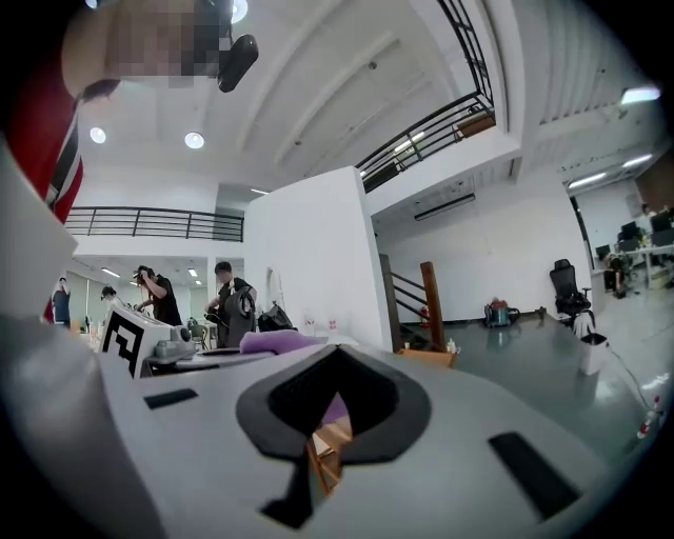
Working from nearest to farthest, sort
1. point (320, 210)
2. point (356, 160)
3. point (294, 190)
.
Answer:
point (320, 210)
point (294, 190)
point (356, 160)

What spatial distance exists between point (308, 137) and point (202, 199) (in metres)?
3.524

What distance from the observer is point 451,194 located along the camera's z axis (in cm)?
231.3

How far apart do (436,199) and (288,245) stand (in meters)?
2.667

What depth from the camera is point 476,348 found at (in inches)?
57.47

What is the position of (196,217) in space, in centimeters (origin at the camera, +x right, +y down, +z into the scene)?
(-358.7, -135.8, 306.7)

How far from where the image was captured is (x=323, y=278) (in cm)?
129.0

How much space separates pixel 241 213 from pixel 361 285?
6524 millimetres

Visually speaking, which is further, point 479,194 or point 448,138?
point 479,194

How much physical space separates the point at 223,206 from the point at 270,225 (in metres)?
4.596

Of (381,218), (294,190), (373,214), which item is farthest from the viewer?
(381,218)

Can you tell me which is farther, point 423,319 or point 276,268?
point 423,319

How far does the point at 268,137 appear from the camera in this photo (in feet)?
12.008

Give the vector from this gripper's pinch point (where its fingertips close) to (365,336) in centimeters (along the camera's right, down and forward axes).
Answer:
(17.8, 36.8, 87.2)

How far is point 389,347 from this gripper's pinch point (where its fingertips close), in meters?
0.977

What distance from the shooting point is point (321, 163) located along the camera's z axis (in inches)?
197.43

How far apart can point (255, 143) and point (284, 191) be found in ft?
13.036

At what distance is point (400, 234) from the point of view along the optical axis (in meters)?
3.393

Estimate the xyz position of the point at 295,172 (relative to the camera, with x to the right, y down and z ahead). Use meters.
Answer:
(-1.654, -3.732, 5.279)

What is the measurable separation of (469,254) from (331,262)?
2689mm

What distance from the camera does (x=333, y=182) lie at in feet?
3.942

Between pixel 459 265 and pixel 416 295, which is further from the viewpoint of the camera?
pixel 416 295

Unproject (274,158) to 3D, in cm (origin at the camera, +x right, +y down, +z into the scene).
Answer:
(-222.5, -386.7, 452.9)

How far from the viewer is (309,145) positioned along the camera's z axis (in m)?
4.255

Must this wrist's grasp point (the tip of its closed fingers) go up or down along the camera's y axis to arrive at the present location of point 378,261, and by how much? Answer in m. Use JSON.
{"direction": "up", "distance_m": 0.118}

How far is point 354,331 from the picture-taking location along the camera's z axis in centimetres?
105.1

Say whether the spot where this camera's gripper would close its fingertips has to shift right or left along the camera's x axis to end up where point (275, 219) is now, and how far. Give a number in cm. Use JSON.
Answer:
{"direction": "left", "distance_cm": 87.1}
